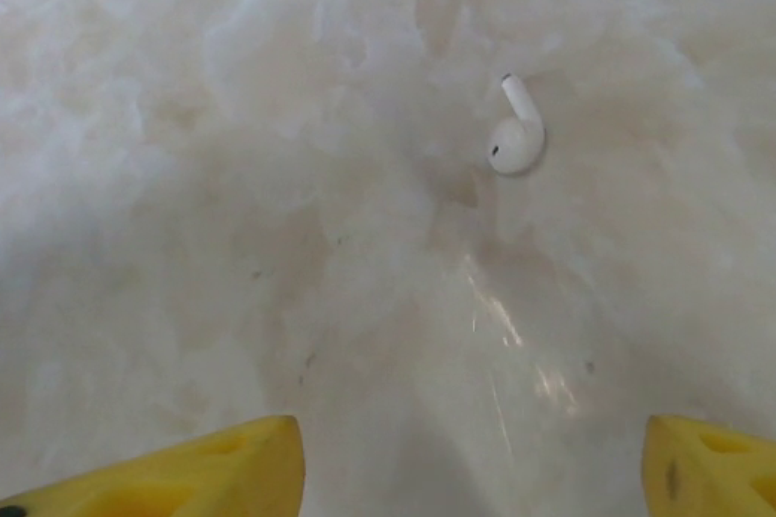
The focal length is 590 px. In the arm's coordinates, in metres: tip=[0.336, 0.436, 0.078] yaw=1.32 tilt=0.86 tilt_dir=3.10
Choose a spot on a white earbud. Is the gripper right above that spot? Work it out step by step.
White earbud: pixel (518, 139)
Spot straight below the gripper: (530, 452)
Offset right in the image ≈ 0.003 m
Offset up in the image ≈ 0.086 m
Image right, in the arm's axes = (cos(yaw), sin(yaw)) = (cos(1.32), sin(1.32)) = (0.248, 0.969)
Image up, in the arm's axes = (-sin(yaw), cos(yaw)) = (-0.969, 0.248)
Move = offset right × image right + offset up × image up = 0.003 × (0.248, 0.969) + 0.086 × (-0.969, 0.248) = (-0.083, 0.024) m
New position = tip + move = (0.336, 0.436) + (-0.083, 0.024) = (0.253, 0.460) m
Distance to move = √((-0.083)² + 0.024²) = 0.086 m
Lined up (within 0.02 m)? 0.086 ≥ 0.02, so no
